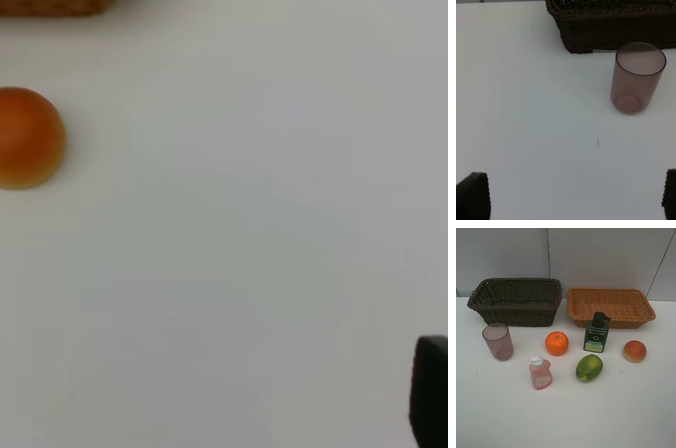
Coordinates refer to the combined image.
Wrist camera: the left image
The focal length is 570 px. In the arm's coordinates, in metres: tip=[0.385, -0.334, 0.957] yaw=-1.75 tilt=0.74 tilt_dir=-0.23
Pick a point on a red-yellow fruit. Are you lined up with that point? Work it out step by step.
Red-yellow fruit: at (12, 135)
Going straight down, the gripper lands at: (160, 412)
Gap right in the image ≈ -0.091 m
Gap up in the image ≈ 0.157 m
Image right, in the arm's axes = (cos(yaw), sin(yaw)) = (cos(-1.75), sin(-1.75)) = (-0.178, -0.984)
Image up, in the arm's axes = (-sin(yaw), cos(yaw)) = (0.984, -0.178)
Move = gap right · image right + gap up · image up = -0.091 · (-0.178, -0.984) + 0.157 · (0.984, -0.178) = (0.171, 0.062) m
Target = tip + move = (0.385, -0.334) + (0.171, 0.062) = (0.556, -0.272) m
Length of the move = √(0.171² + 0.062²) = 0.182 m
Lined up (within 0.02 m)? 0.182 ≥ 0.02, so no
